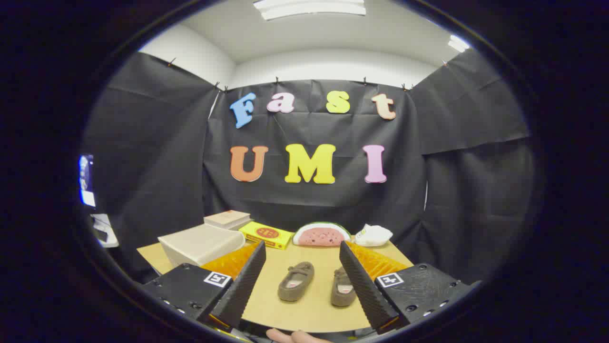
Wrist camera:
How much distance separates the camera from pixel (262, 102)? about 46.1 in
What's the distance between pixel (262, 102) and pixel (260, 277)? about 55.0 in
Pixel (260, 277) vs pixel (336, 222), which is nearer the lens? pixel (260, 277)
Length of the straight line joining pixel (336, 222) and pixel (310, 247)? about 15.4 in
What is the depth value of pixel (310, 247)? about 27.8 in
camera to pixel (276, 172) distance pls about 43.6 in
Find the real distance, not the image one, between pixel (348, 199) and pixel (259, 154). about 30.1 in
